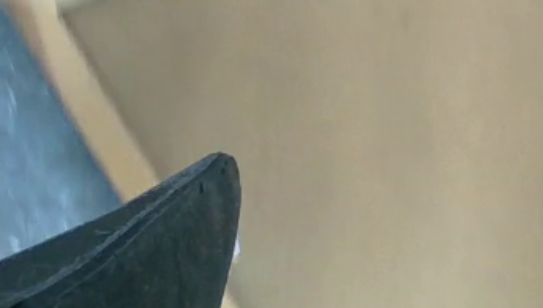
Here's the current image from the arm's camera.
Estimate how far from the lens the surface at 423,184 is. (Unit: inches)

I'd estimate 13.4in.

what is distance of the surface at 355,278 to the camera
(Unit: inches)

The surface at 355,278 sits about 12.9in away.

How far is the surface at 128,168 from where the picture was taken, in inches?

It's 11.7in away.

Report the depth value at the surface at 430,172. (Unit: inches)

Somewhere near 13.4in.

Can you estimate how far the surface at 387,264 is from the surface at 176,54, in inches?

Around 5.4in, point to point.

